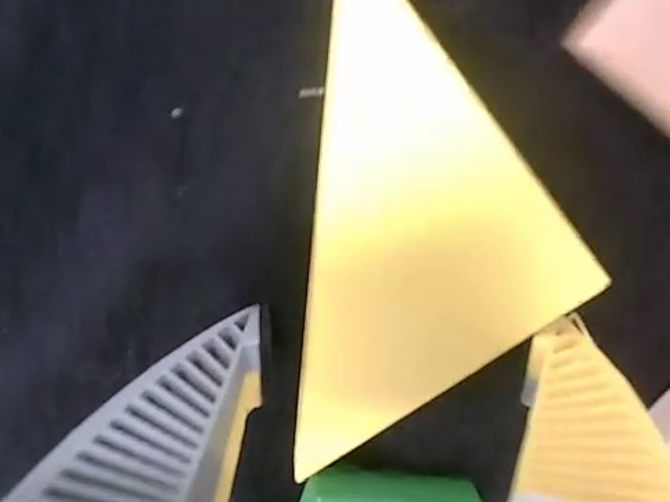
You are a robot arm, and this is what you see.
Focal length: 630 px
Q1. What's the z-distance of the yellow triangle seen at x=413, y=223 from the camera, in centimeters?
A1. The yellow triangle seen at x=413, y=223 sits about 9.6 centimeters away.

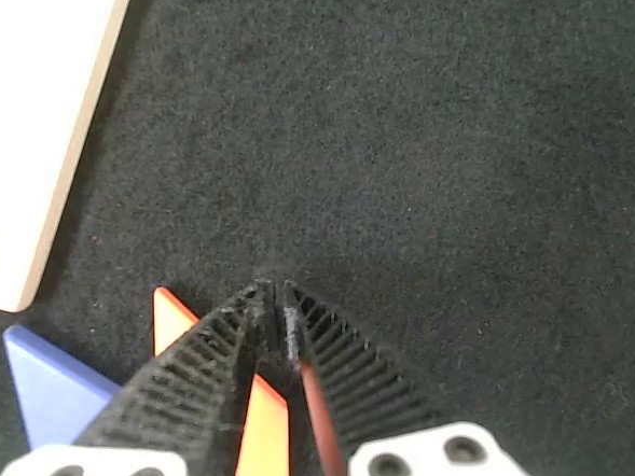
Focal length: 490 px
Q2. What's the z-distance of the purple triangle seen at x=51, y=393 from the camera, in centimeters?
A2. The purple triangle seen at x=51, y=393 sits about 12.7 centimeters away.

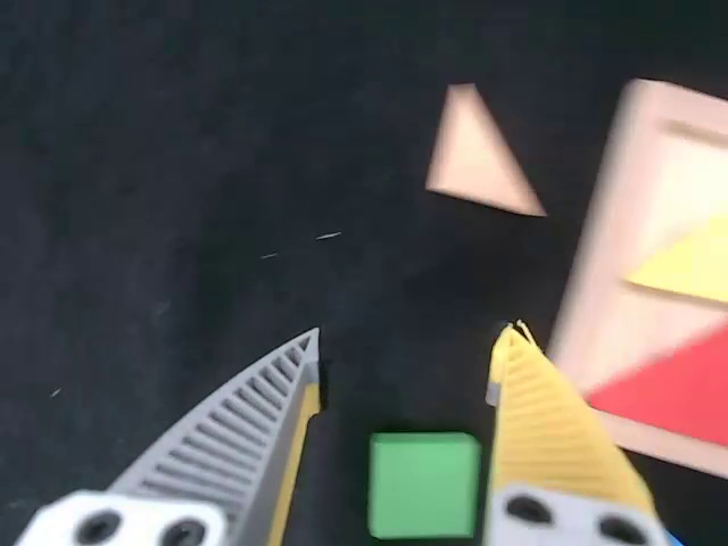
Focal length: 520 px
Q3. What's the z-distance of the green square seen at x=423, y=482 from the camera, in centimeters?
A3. The green square seen at x=423, y=482 sits about 17.5 centimeters away.

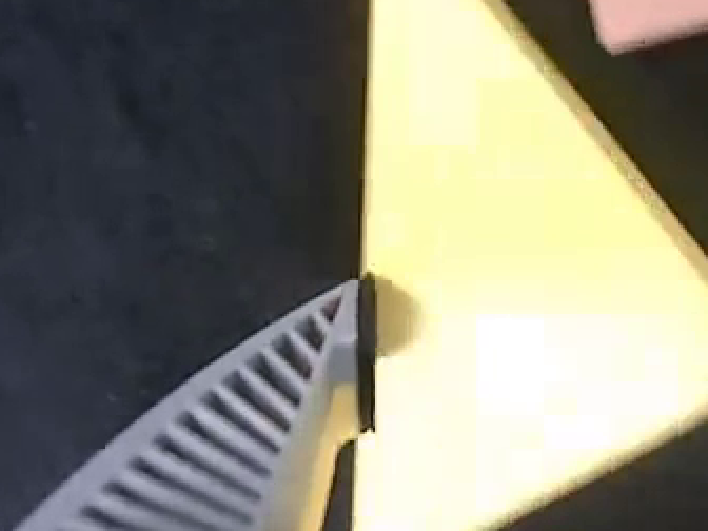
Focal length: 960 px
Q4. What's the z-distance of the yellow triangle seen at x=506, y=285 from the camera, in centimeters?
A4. The yellow triangle seen at x=506, y=285 sits about 10.8 centimeters away.

